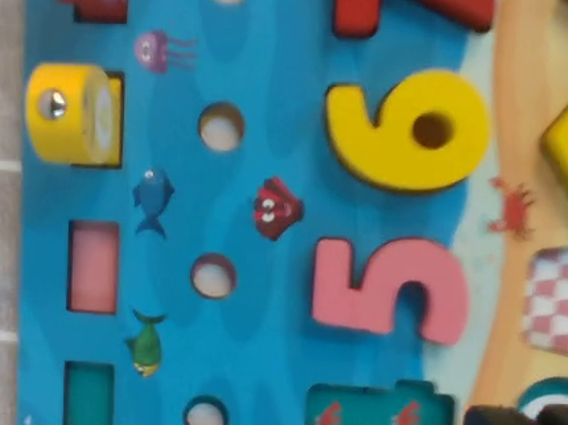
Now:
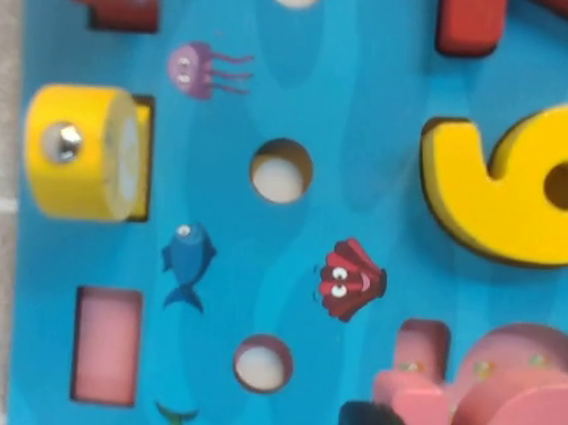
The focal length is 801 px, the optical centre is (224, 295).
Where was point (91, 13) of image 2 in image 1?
[75, 10]
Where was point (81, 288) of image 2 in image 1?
[72, 222]
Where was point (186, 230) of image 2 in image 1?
[151, 174]
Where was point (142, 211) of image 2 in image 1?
[116, 160]
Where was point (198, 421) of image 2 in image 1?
[166, 323]
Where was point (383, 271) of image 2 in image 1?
[301, 201]
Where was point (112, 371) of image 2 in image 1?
[97, 288]
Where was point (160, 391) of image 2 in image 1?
[135, 301]
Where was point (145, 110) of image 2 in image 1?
[117, 82]
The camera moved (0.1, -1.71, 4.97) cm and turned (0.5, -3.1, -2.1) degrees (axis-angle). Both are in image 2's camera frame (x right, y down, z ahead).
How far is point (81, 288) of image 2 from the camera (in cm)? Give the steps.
Match in image 1: (72, 222)
Lens distortion: small
Without the rotation = (72, 222) rotated by (-0.5, 3.1, 2.1) degrees = (119, 225)
Disparity in y = 225 - 288 = -63 px
Pixels from centre = 225 - 295 = -70 px
Depth = (focal length · move down - pixels from centre · move ahead) / disparity = (801 · (-1.71) - (-70) · 4.97) / (-63) = (-1369.71 - (-347.9)) / (-63) = -1021.81 / (-63) = 16.2 cm
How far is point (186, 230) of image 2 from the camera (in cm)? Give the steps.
Match in image 1: (151, 174)
Lens distortion: small
Without the rotation = (151, 174) rotated by (-0.5, 3.1, 2.1) degrees = (199, 180)
Disparity in y = 180 - 230 = -50 px
Pixels from centre = 180 - 295 = -115 px
Depth = (focal length · move down - pixels from centre · move ahead) / disparity = (801 · (-1.71) - (-115) · 4.97) / (-50) = (-1369.71 - (-571.55)) / (-50) = -798.16 / (-50) = 16.0 cm
